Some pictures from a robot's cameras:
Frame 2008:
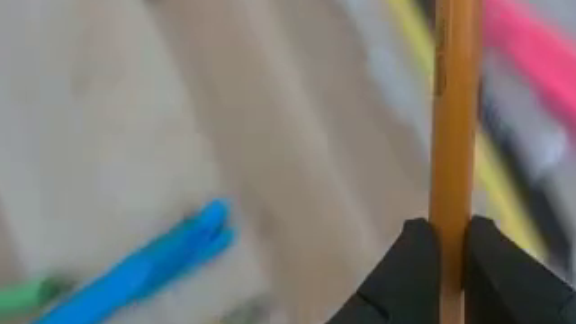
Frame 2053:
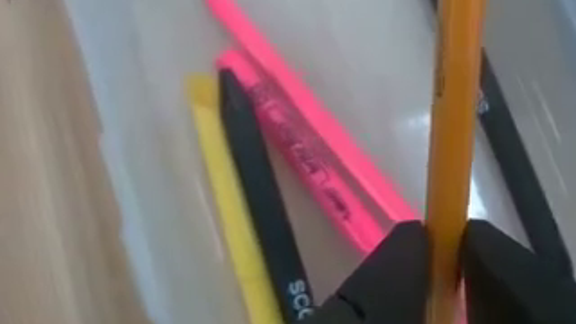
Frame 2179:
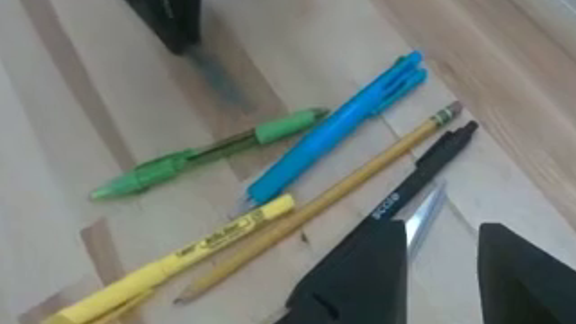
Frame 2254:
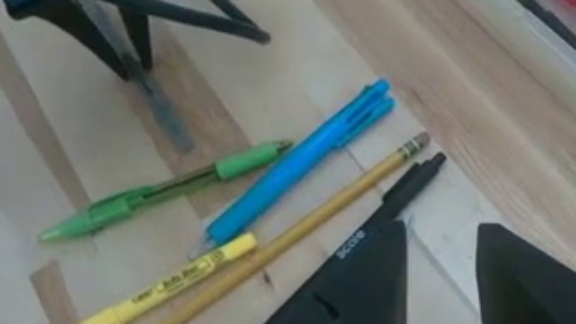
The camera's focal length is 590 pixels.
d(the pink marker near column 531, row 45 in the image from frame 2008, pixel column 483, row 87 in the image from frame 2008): 1 inch
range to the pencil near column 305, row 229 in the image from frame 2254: 13 inches
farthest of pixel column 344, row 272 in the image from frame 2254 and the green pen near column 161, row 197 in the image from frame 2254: the green pen near column 161, row 197 in the image from frame 2254
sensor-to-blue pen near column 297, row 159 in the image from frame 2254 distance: 13 inches
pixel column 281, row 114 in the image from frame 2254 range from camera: 14 inches
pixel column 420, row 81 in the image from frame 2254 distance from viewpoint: 14 inches
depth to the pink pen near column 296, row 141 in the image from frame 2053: 7 inches
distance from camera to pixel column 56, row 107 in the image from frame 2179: 15 inches
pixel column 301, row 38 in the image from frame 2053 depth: 8 inches
